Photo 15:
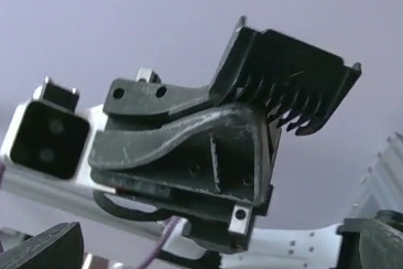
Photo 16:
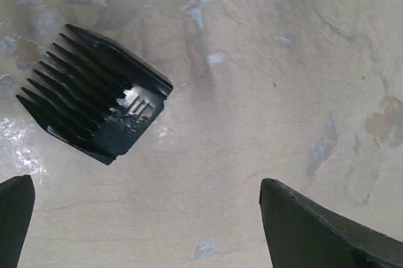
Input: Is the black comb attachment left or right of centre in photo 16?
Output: left
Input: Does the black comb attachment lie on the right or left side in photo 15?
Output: right
